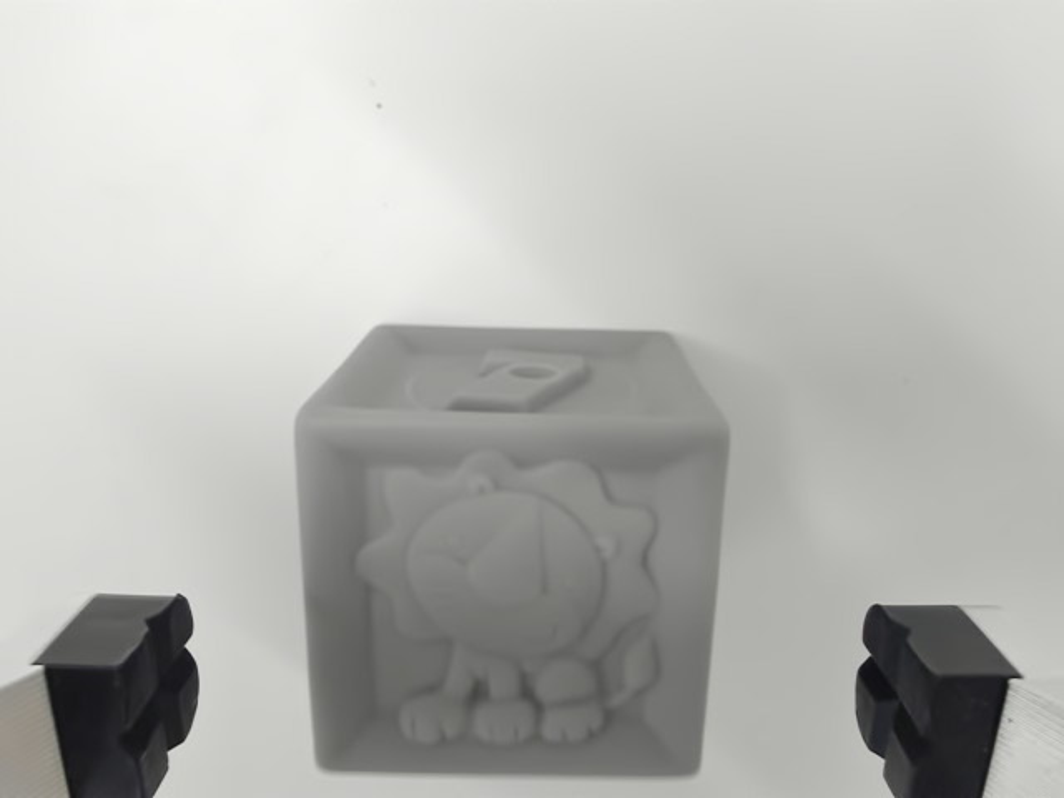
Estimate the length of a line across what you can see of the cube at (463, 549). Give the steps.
Actual size ≈ 5.4 cm
Edges: (302, 547), (716, 554)
Size in pixels = √((716 - 302)² + (554 - 547)²) = 414 px
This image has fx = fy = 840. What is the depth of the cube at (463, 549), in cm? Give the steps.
Distance from the camera = focal length · actual size / size in pixels = 840 · 5.4 / 414 = 11.0 cm
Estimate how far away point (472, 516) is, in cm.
10.9
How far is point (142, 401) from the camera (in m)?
0.161
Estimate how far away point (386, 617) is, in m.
0.112
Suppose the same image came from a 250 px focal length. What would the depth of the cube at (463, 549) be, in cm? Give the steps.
Distance from the camera = focal length · actual size / size in pixels = 250 · 5.4 / 414 = 3.3 cm
